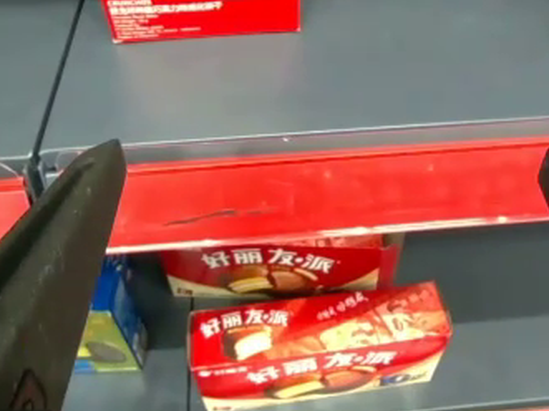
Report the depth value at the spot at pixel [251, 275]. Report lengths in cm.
It's roughly 58.4 centimeters from the lens.
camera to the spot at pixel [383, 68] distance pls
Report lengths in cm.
Somewhere near 25.9 centimeters.
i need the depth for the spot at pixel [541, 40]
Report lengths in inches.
Maybe 10.5 inches.
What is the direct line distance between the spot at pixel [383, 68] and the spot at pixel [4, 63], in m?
That's roughly 0.185 meters.
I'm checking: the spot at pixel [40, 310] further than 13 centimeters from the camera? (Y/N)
N
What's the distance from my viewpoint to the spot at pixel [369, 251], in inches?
It's 21.3 inches away.
